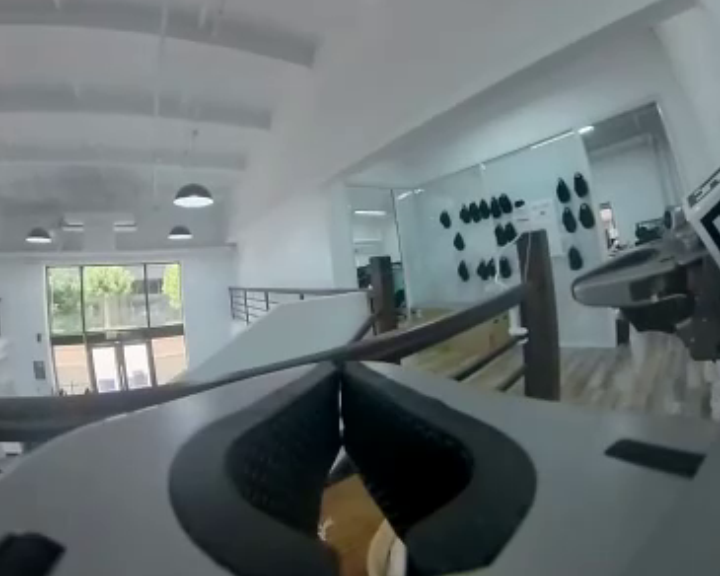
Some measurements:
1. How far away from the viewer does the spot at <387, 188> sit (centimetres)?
416.8 centimetres.
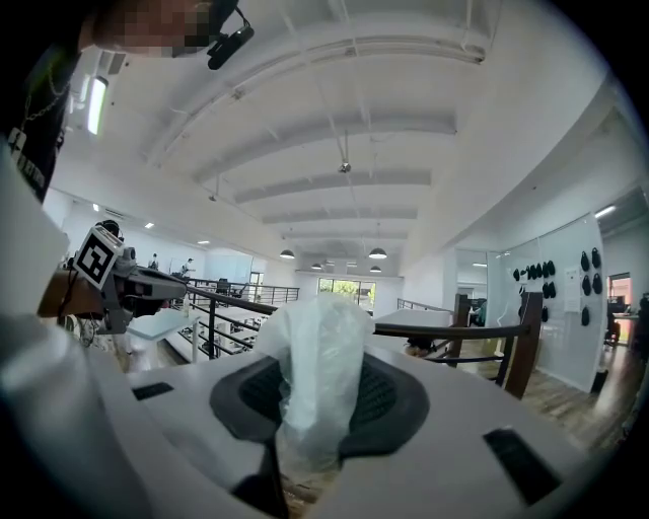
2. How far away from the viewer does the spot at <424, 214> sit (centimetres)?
348.7 centimetres.
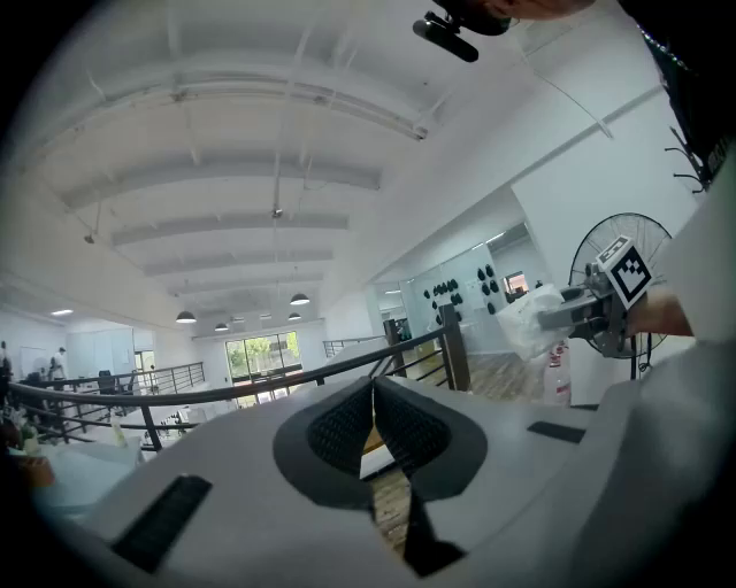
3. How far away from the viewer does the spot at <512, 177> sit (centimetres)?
111.1 centimetres.
